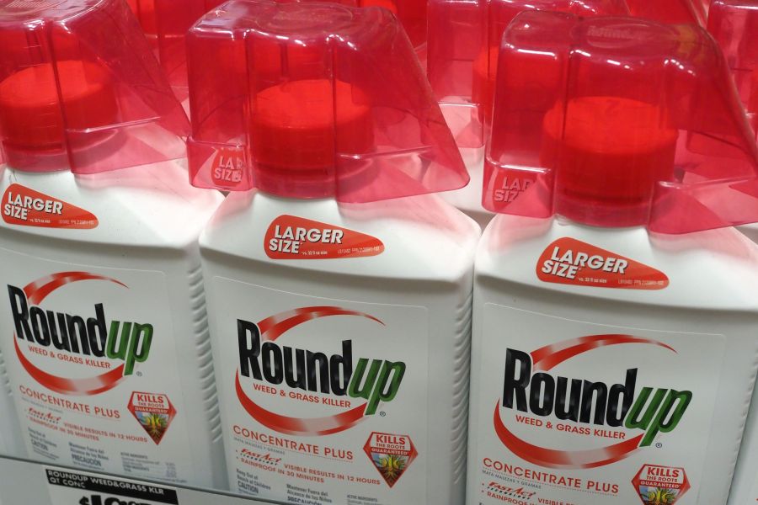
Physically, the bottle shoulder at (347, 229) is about 11.9 cm in length.
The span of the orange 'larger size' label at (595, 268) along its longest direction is 5.4 cm.
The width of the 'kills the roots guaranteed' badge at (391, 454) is 2.4 cm.
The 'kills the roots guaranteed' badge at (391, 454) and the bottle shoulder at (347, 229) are 11.4 cm apart.
